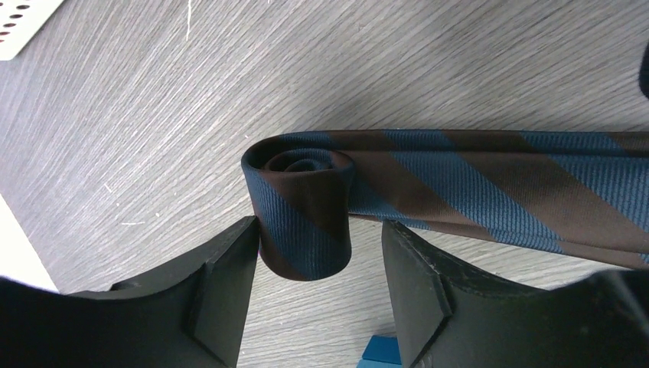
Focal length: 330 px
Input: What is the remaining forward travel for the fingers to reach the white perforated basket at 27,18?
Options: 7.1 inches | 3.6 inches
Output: 7.1 inches
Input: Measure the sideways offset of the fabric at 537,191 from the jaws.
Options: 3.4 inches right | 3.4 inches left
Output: 3.4 inches right
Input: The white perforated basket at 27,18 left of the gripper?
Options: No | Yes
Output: Yes
